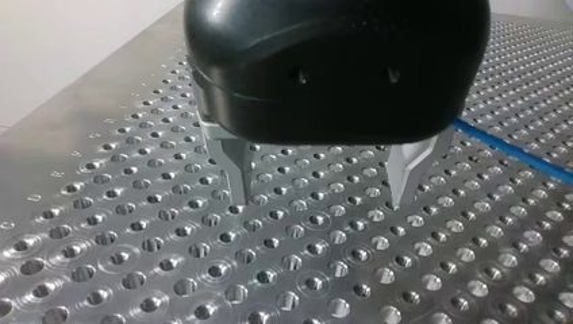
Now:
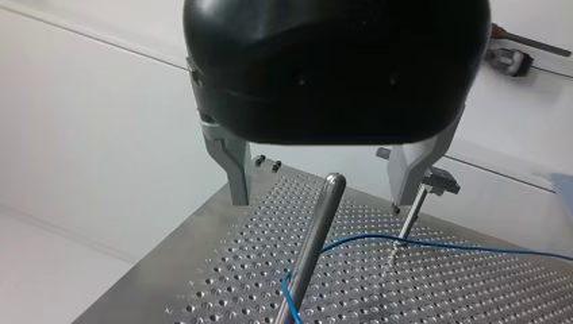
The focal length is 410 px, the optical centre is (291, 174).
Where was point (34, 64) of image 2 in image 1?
out of view
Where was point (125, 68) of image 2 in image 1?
out of view
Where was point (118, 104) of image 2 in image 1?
out of view
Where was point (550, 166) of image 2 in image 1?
out of view
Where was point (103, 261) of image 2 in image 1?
hidden
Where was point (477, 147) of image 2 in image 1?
out of view
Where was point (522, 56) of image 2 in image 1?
out of view
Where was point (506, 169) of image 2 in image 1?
out of view
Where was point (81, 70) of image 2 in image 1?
out of view
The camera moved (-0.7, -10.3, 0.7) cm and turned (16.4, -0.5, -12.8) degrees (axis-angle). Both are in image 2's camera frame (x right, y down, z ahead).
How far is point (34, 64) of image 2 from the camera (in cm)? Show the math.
Same point in image 1: out of view, so can't triangulate
Depth by eye ~ 126.4 cm
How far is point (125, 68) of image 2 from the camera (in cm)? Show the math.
Same point in image 1: out of view, so can't triangulate
Depth by eye ~ 120.5 cm
